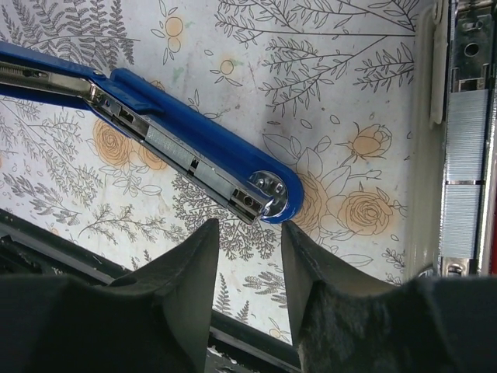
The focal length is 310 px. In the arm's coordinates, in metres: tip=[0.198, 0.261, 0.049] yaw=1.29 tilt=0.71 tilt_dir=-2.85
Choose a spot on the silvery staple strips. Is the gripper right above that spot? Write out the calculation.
Silvery staple strips: pixel (465, 147)
Spot straight below the gripper: (259, 219)
Offset right in the picture ≈ 0.085 m
Offset up in the picture ≈ 0.042 m
Picture right, in the arm's axes = (cos(yaw), sin(yaw)) = (cos(1.29), sin(1.29)) = (0.277, 0.961)
Picture up, in the arm's axes = (-sin(yaw), cos(yaw)) = (-0.961, 0.277)
Move = offset right · picture right + offset up · picture up = 0.085 · (0.277, 0.961) + 0.042 · (-0.961, 0.277) = (-0.017, 0.093) m
Target = tip + move = (0.198, 0.261) + (-0.017, 0.093) = (0.181, 0.354) m
Distance to move = √((-0.017)² + 0.093²) = 0.095 m
Lined up (within 0.02 m)? 0.095 ≥ 0.02, so no
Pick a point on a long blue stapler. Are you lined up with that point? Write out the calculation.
Long blue stapler: pixel (202, 128)
Spot straight below the gripper: (259, 219)
Offset right in the picture ≈ -0.050 m
Offset up in the picture ≈ 0.043 m
Picture right, in the arm's axes = (cos(yaw), sin(yaw)) = (cos(1.29), sin(1.29)) = (0.277, 0.961)
Picture up, in the arm's axes = (-sin(yaw), cos(yaw)) = (-0.961, 0.277)
Move = offset right · picture right + offset up · picture up = -0.050 · (0.277, 0.961) + 0.043 · (-0.961, 0.277) = (-0.055, -0.036) m
Target = tip + move = (0.198, 0.261) + (-0.055, -0.036) = (0.143, 0.225) m
Distance to move = √((-0.055)² + (-0.036)²) = 0.066 m
Lined up (within 0.02 m)? 0.066 ≥ 0.02, so no
